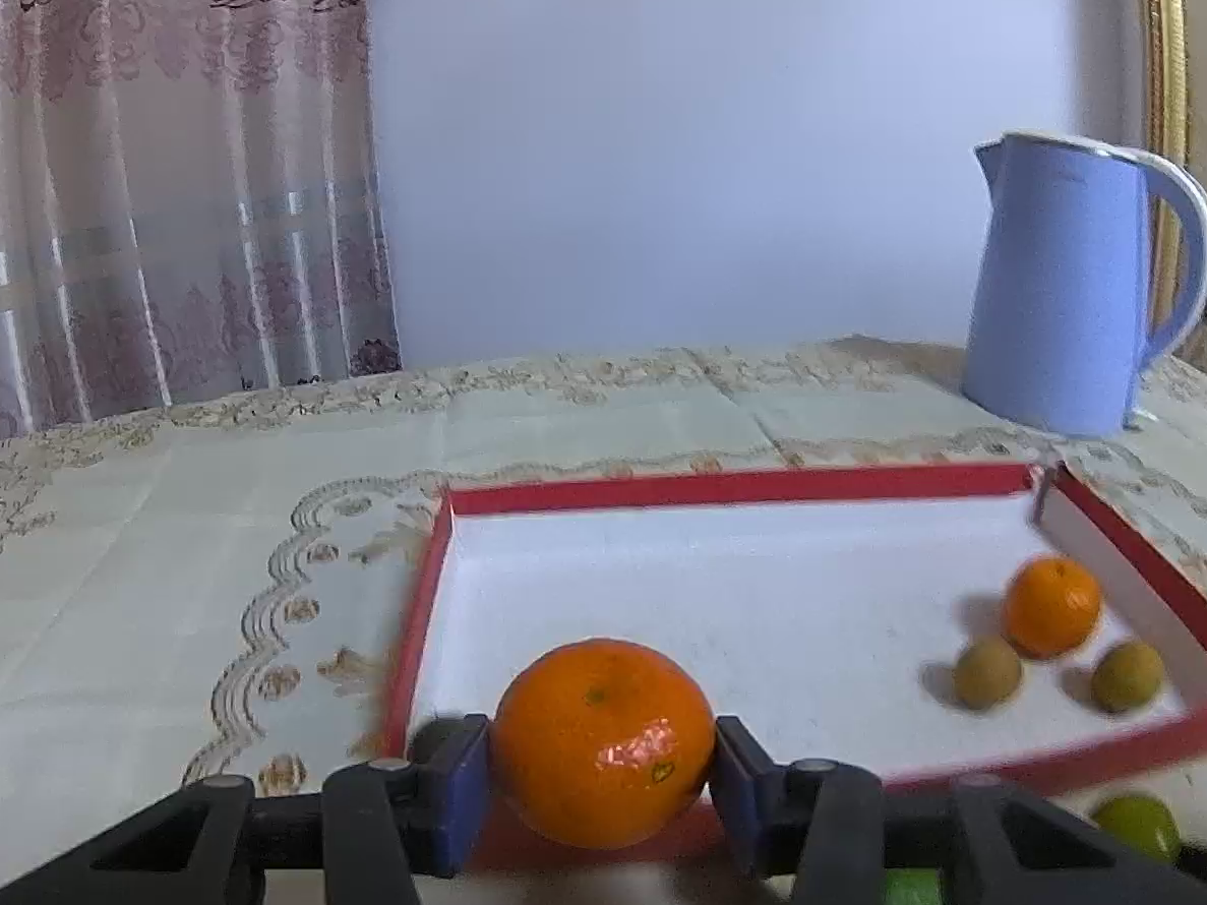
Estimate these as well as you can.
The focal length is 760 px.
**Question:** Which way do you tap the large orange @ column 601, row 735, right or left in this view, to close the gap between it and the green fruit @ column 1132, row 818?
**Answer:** Right

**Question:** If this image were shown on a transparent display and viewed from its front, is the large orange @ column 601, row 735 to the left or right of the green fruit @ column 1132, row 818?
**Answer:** Left

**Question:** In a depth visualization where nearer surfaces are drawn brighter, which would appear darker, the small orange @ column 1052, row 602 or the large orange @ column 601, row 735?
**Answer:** The small orange

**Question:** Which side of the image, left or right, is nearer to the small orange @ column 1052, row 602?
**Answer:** Right

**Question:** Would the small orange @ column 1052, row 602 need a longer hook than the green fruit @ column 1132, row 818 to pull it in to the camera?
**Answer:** Yes

